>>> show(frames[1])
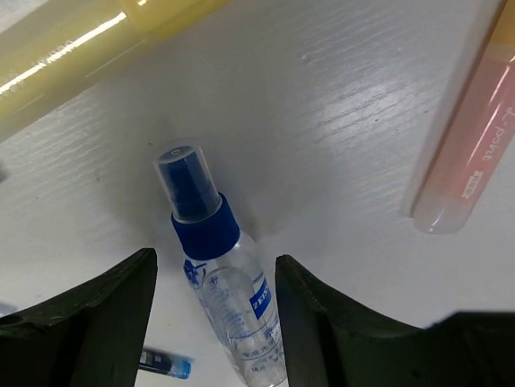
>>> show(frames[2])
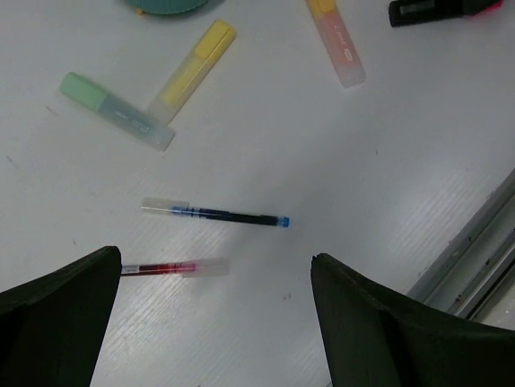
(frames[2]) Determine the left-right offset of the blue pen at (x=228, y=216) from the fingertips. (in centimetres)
Right 0.5 cm
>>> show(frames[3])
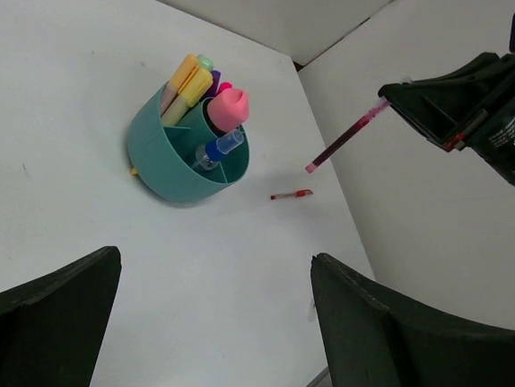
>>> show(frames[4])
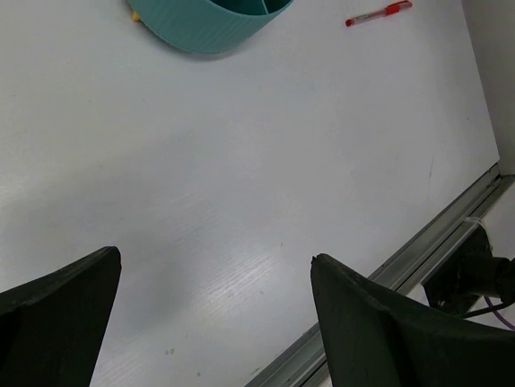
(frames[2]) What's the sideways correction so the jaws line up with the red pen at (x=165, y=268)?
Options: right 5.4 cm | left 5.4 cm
left 5.4 cm
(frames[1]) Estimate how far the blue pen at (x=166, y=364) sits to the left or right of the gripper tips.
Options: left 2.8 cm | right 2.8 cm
left 2.8 cm
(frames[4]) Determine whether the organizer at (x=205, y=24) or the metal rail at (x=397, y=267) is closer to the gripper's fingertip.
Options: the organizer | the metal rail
the organizer
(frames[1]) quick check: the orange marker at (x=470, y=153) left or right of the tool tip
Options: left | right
right
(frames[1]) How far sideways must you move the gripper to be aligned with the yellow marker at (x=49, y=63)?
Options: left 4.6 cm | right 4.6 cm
left 4.6 cm
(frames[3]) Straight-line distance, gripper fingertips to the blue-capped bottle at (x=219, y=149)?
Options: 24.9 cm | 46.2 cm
24.9 cm
